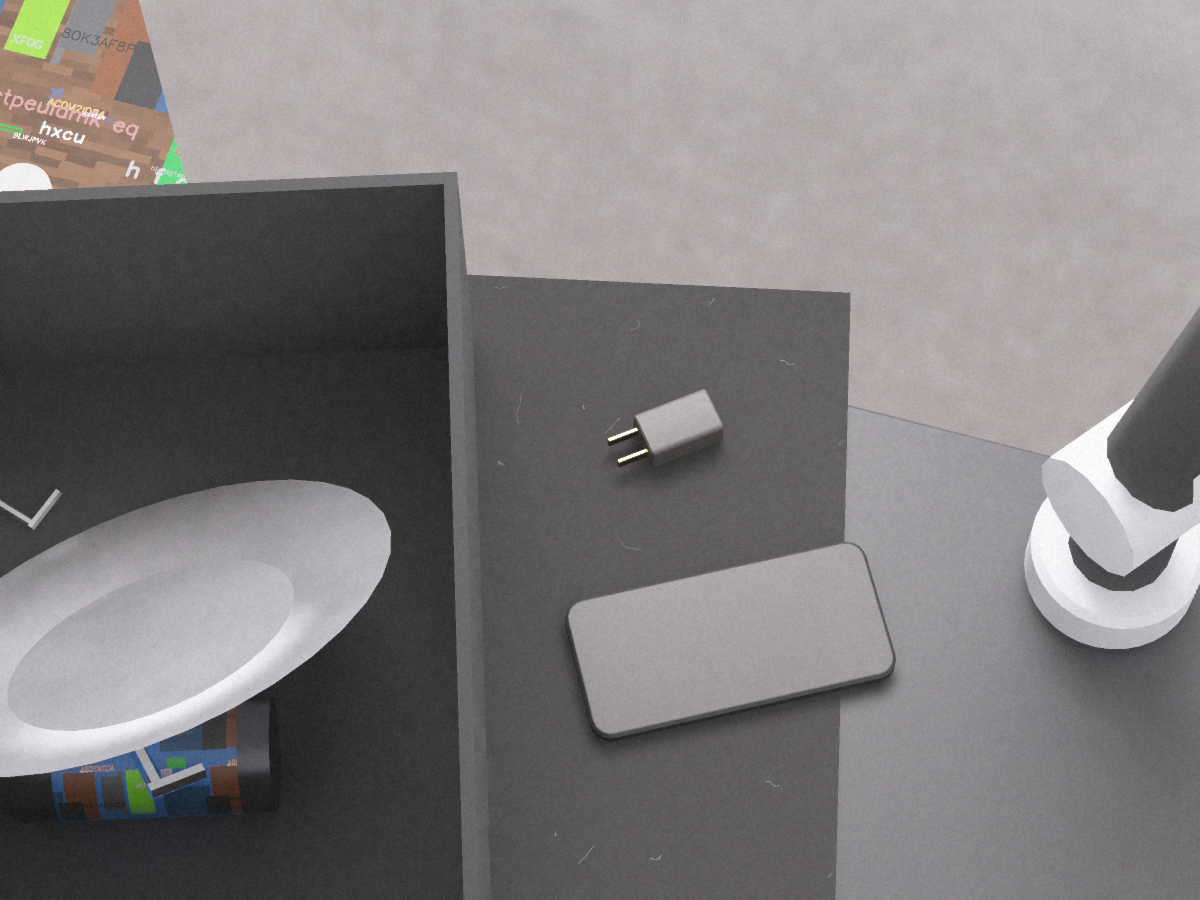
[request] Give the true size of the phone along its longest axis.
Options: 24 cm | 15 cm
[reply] 15 cm
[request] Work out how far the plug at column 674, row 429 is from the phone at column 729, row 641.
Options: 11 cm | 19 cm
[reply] 11 cm
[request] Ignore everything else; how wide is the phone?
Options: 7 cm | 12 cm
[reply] 7 cm
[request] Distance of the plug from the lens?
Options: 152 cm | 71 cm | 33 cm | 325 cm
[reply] 152 cm
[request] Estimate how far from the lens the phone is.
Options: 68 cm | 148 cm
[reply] 148 cm
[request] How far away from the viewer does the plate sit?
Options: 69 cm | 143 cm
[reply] 143 cm
